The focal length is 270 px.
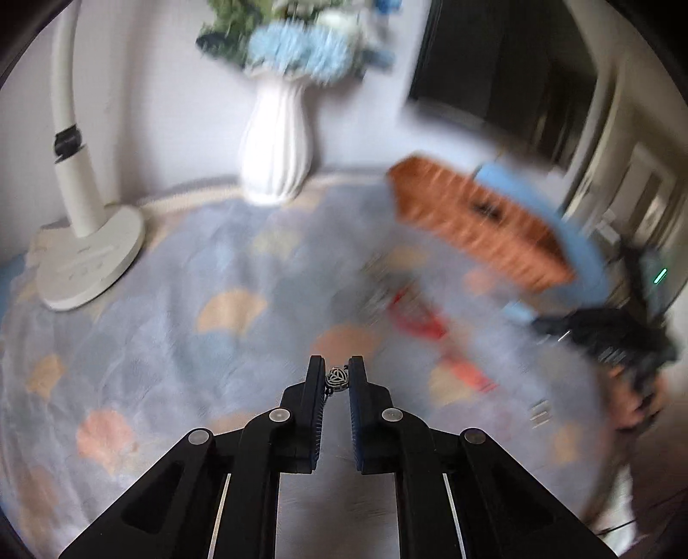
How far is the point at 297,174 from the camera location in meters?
0.289

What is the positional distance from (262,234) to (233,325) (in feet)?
0.384

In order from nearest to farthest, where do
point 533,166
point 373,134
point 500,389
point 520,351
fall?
point 500,389 < point 520,351 < point 373,134 < point 533,166

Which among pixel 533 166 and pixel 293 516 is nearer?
pixel 293 516

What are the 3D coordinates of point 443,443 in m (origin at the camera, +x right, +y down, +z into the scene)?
(0.033, 0.047, 0.069)

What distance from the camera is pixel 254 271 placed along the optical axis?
0.764ft

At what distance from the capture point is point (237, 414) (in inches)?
5.82

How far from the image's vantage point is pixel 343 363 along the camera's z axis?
0.620 feet

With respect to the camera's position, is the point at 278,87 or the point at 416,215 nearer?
the point at 278,87

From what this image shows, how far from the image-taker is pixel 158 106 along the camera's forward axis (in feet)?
0.704

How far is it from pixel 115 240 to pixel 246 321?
0.182 meters

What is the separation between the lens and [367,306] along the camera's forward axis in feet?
0.756

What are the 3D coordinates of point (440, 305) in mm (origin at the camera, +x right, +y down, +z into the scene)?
(102, 11, 249)

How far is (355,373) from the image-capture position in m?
0.109

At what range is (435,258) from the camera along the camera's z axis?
0.303m

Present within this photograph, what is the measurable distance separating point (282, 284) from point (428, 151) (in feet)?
1.536

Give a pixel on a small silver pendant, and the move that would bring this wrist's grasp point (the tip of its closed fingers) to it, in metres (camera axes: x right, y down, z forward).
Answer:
(336, 377), offset (0.000, 0.007, -0.004)

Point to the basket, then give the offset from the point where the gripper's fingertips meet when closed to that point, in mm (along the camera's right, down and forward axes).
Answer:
(477, 223), offset (160, -115, 135)

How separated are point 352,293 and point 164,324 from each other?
164 mm
